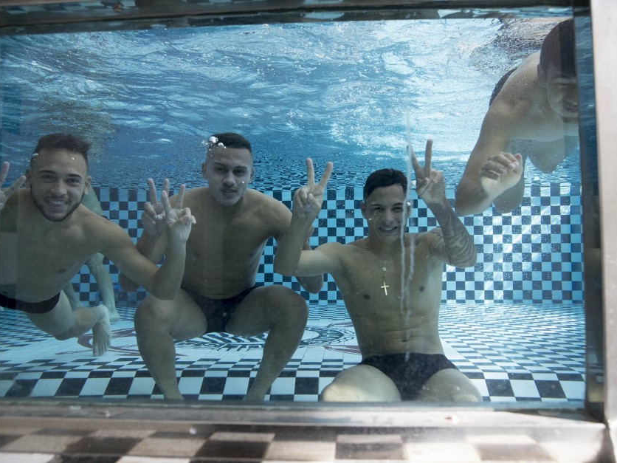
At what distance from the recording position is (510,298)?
7.30m

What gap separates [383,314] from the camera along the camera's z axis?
2950mm

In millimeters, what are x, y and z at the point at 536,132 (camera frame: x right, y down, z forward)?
(1545, -668, 2838)

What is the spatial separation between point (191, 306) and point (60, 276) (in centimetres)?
104

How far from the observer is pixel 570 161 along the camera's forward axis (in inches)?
69.4

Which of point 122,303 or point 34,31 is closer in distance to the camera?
point 34,31

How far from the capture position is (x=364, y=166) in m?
7.68

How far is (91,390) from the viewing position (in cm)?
351

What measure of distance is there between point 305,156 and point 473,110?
9.88 feet

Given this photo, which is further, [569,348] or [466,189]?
[569,348]

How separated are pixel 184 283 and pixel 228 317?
0.44m

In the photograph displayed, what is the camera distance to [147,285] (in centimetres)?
308

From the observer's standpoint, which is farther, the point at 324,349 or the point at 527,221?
the point at 527,221

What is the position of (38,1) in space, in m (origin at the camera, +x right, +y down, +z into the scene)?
(-0.94, -0.80, 1.51)

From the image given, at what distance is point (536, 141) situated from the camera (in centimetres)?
303

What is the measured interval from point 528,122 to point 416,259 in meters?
1.22

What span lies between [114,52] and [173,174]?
10.5 feet

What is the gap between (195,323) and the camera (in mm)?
3365

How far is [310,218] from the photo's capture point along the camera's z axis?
2745 millimetres

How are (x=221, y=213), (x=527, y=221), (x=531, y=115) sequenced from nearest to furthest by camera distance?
(x=531, y=115) < (x=221, y=213) < (x=527, y=221)

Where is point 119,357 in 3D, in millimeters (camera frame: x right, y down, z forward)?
(-1968, 1314, 4489)

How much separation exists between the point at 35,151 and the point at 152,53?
5.66 ft

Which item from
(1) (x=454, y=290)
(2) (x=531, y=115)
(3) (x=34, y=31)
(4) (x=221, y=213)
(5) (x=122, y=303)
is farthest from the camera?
(1) (x=454, y=290)
